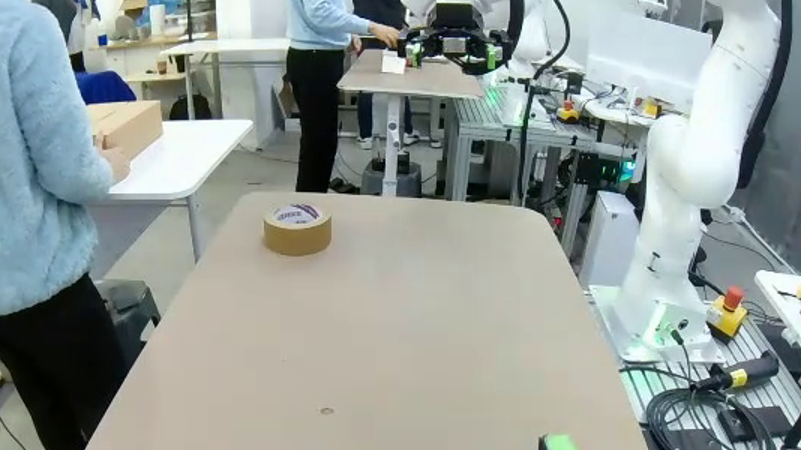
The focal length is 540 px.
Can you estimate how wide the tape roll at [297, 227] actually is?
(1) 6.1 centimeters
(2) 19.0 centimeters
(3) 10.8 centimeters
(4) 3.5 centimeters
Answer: (3)
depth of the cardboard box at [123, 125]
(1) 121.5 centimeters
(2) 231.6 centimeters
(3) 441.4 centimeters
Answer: (1)
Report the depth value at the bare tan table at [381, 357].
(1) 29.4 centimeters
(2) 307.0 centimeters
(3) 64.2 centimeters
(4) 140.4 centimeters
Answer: (3)
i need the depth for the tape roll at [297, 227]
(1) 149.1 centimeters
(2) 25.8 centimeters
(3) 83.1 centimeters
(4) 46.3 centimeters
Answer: (3)
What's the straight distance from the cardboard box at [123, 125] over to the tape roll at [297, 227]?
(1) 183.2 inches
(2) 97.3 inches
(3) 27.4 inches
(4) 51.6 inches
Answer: (3)
